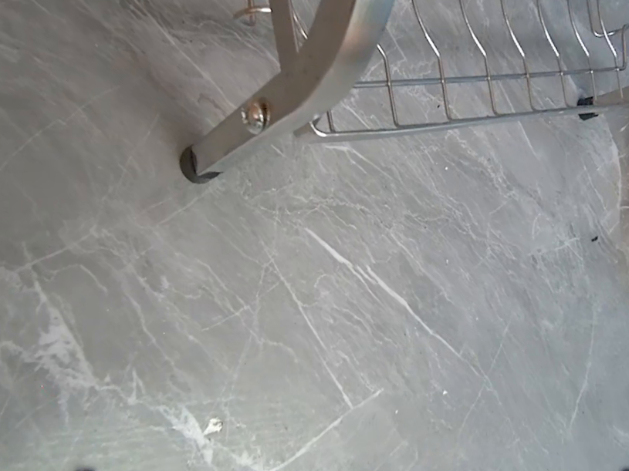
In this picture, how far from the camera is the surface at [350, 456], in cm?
Its depth is about 26.3 cm.
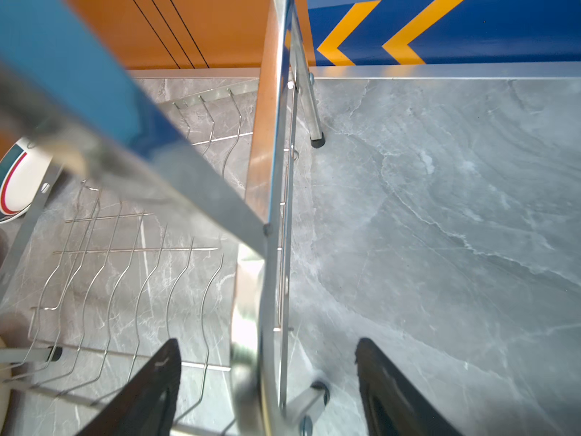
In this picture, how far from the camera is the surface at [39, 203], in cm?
Its depth is about 24.8 cm.
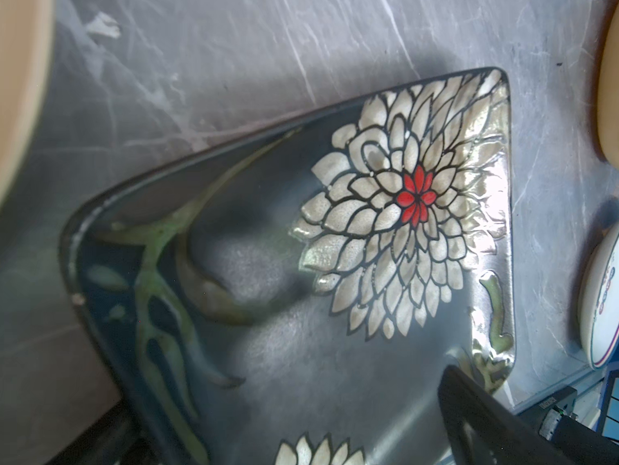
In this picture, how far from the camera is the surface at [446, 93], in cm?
Its depth is about 12.1 cm.
